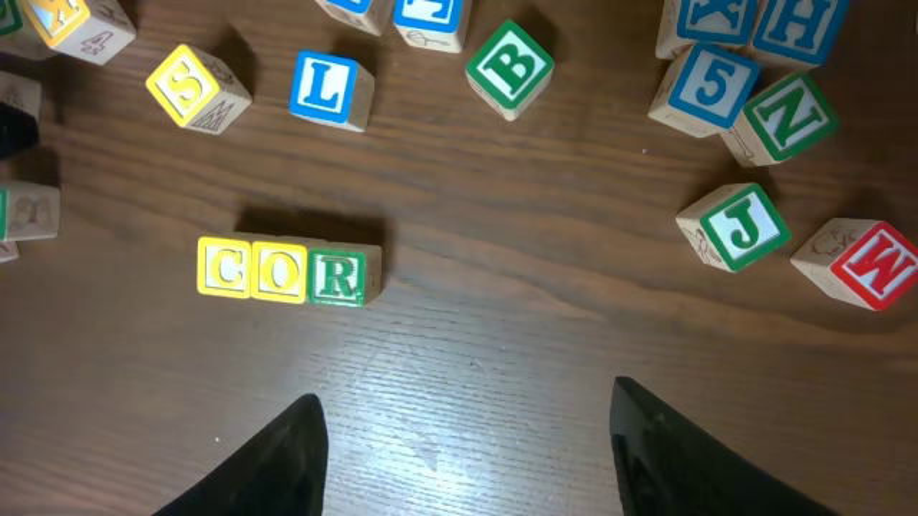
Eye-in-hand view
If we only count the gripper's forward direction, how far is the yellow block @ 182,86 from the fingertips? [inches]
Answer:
That'd be 6.7 inches.
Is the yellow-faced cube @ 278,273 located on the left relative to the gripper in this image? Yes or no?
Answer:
yes
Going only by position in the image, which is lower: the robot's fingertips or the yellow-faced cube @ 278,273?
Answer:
The robot's fingertips are lower in the image.
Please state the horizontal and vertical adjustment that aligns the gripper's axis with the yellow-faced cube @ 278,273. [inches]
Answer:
It's 3.5 inches left and 1.3 inches down.
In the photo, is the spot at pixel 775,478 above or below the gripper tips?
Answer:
The spot at pixel 775,478 appears below the gripper tips in the photo.
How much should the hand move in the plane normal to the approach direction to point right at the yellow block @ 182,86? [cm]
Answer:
It's 13.6 centimeters left and 5.2 centimeters up in the gripper's frame.
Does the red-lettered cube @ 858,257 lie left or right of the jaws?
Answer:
I'd say right.
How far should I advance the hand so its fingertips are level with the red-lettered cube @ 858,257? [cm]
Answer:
About 11.1 centimeters along the axis.
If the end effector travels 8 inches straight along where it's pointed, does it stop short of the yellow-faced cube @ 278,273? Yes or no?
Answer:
no
